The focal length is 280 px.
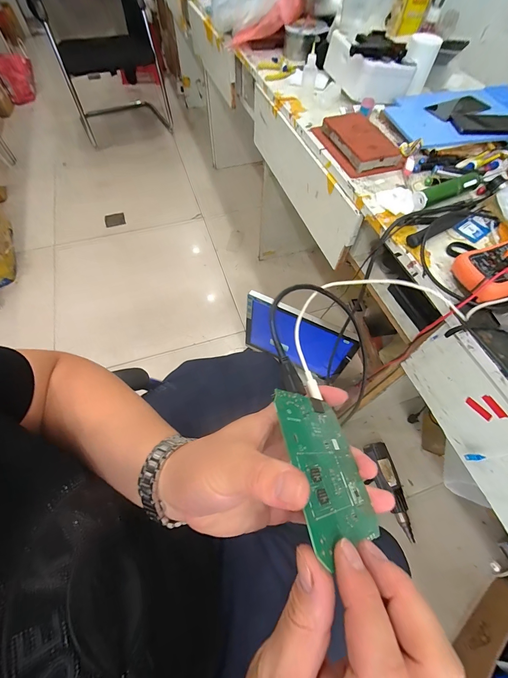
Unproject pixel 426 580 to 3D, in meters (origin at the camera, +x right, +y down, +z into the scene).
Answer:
(0.590, 0.825, 0.953)

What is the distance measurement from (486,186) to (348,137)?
11.61 inches

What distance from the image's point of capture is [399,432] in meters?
1.098

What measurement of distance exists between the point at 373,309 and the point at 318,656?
3.860 feet

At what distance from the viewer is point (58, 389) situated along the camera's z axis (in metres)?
0.297

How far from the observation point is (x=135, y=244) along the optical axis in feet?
5.377

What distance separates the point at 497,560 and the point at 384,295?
0.949 meters

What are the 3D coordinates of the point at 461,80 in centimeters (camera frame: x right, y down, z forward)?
(61.6, -76.6, 82.9)

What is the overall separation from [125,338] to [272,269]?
77.7 centimetres

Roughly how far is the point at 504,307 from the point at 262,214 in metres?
1.105

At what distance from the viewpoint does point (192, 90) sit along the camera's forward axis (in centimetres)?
218.8

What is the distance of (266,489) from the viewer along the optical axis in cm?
14.9

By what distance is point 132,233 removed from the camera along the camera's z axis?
64.04 inches

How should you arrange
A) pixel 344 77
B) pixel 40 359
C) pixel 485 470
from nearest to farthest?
1. pixel 40 359
2. pixel 485 470
3. pixel 344 77

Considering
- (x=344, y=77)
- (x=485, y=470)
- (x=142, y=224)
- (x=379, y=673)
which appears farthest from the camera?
(x=142, y=224)

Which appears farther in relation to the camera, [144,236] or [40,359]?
[144,236]

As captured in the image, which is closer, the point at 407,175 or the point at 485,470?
the point at 485,470

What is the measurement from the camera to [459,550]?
0.941 metres

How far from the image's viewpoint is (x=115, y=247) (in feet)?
5.348

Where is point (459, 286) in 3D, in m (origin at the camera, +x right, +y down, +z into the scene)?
(0.325, -0.083, 0.442)

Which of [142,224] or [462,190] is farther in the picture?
[142,224]

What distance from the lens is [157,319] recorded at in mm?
1343

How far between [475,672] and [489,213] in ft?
3.566
